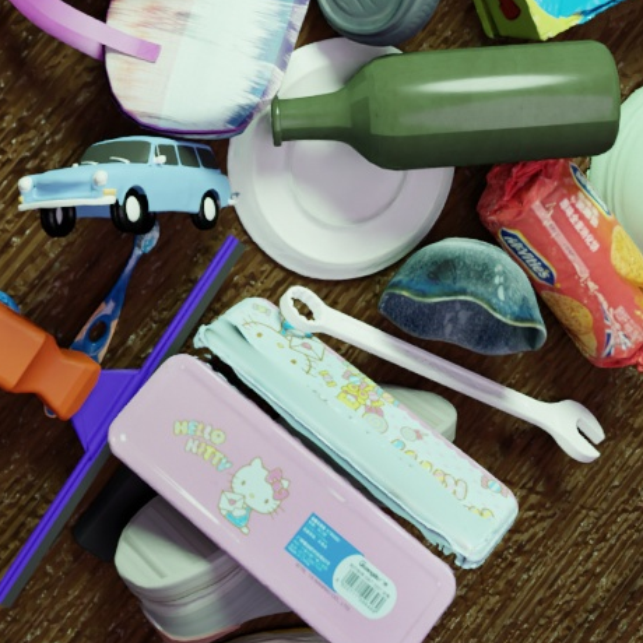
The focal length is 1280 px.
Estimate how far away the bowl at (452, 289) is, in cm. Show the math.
Opposite edges: (381, 294), (546, 336)
Actual span: about 11.0 cm
Apparent span = sqrt((546 - 381)^2 + (336 - 294)^2) = 170 px
Distance = focal length * actual span / apparent span = 1280 * 11.0 / 170 = 82.8 cm
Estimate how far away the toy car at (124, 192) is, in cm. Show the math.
Opposite edges: (19, 193), (227, 178)
Actual span: about 11.6 cm
Apparent span = sqrt((227 - 19)^2 + (193 - 178)^2) = 209 px
Distance = focal length * actual span / apparent span = 1280 * 11.6 / 209 = 71.0 cm
